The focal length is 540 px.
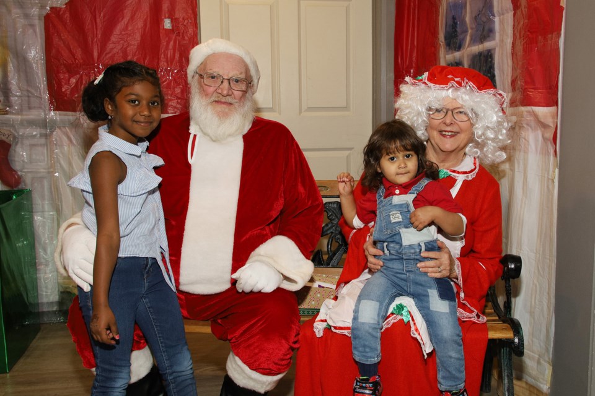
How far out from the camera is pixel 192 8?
3.89m

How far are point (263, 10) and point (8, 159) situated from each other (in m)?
2.11

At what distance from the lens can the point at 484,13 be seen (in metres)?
2.76

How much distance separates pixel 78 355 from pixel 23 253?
75cm

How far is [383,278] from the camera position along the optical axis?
1.99 meters

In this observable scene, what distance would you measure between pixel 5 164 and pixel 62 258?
1982 mm

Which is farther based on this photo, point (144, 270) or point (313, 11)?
point (313, 11)

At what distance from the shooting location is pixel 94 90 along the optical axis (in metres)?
1.99

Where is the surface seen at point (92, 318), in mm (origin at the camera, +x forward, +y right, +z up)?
(1693, -643, -379)

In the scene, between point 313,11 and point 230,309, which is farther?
point 313,11

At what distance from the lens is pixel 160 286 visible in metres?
1.95

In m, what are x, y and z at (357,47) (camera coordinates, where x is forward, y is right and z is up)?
(4.23, 0.47, 1.18)

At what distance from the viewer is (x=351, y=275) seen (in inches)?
88.5

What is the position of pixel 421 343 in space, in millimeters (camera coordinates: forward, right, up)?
(1883, 434, -510)

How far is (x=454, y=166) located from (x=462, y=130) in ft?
0.52

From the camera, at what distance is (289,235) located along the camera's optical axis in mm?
2332

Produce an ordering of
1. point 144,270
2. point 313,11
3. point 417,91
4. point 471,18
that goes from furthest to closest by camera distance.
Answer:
point 313,11, point 471,18, point 417,91, point 144,270

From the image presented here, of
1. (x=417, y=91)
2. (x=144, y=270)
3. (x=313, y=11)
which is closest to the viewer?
(x=144, y=270)

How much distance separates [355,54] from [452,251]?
2484 mm

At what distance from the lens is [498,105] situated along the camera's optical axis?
2.20 m

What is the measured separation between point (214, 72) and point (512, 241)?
1.58 metres

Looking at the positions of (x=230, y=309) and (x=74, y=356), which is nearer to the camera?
(x=230, y=309)

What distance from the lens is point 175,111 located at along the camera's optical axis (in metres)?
3.95
